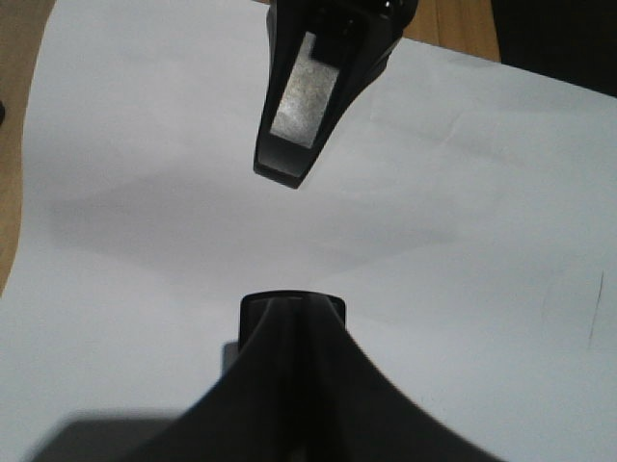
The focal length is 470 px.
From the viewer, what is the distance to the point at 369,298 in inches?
8.86

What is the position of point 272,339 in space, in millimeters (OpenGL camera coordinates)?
(-5, -25, -93)

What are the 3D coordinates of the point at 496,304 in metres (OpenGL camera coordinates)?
(0.099, -0.046, -0.236)

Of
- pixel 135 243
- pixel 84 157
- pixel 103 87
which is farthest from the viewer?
pixel 103 87

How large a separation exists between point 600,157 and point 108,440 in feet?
0.987

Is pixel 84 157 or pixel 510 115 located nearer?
pixel 84 157

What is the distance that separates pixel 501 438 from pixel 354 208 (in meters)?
0.123

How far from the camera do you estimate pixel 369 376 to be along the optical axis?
80 mm

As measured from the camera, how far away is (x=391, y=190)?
0.843 ft

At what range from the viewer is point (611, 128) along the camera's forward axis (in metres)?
0.300

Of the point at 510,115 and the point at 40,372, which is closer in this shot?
the point at 40,372

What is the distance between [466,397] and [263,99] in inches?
7.33

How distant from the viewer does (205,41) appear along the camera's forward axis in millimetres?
294

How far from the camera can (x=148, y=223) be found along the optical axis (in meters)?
0.232

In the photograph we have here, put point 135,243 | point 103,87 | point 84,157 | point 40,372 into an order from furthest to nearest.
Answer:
point 103,87 > point 84,157 > point 135,243 > point 40,372

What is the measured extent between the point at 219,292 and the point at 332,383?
14.6 cm

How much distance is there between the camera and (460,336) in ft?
0.743

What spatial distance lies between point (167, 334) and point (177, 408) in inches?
1.20

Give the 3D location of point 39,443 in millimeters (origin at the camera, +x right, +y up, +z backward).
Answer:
(-99, -90, -186)

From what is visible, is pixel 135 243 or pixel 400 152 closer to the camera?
pixel 135 243

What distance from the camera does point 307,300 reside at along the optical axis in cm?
11.2

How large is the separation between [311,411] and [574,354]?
204 millimetres

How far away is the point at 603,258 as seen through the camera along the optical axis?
25.9 cm
